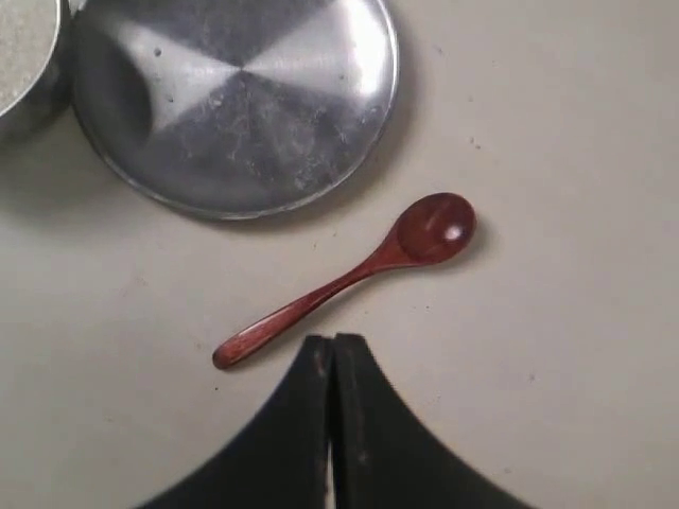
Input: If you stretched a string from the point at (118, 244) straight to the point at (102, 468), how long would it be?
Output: ~125 mm
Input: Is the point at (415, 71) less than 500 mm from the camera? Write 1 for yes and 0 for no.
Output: 1
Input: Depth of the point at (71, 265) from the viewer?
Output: ~310 mm
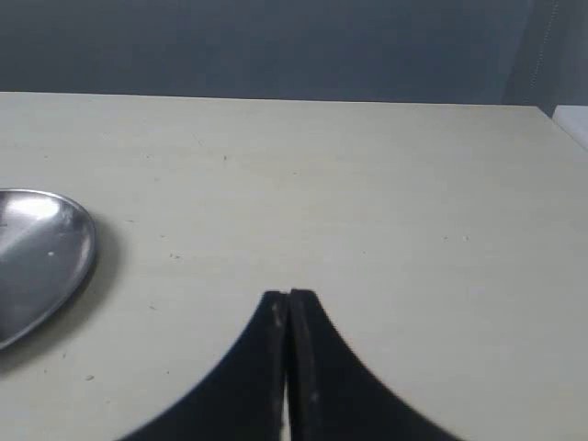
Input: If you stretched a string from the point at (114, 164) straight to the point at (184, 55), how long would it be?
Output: ~394 mm
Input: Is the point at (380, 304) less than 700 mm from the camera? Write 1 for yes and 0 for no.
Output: 1
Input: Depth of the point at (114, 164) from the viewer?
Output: ~513 mm
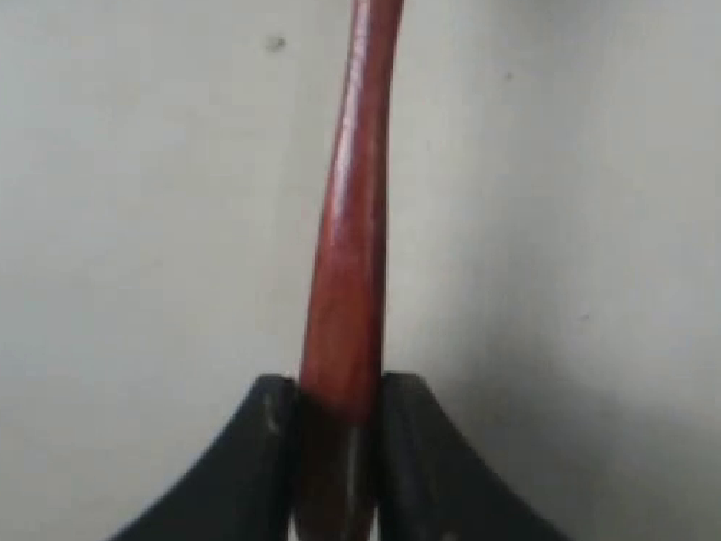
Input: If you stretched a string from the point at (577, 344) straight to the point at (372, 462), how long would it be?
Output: ~71 mm
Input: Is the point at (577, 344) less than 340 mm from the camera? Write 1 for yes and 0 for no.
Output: 1
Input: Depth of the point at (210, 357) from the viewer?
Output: ~153 mm
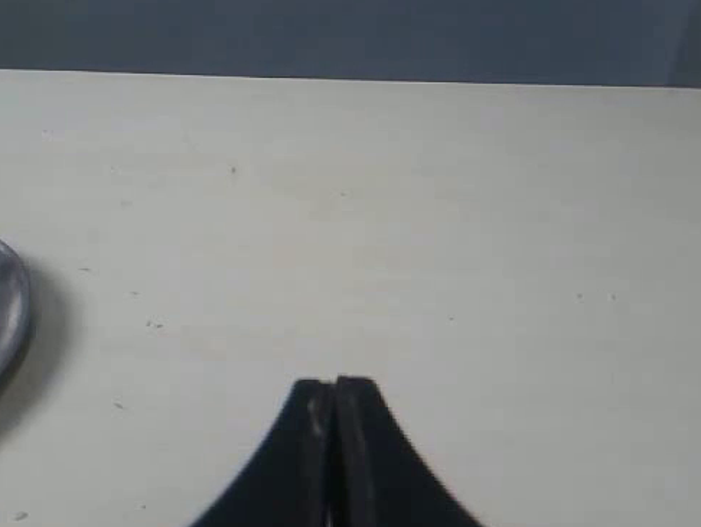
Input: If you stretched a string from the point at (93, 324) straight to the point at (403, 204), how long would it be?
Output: ~222 mm
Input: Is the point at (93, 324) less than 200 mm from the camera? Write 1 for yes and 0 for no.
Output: 0
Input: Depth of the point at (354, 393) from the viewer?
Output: ~110 mm
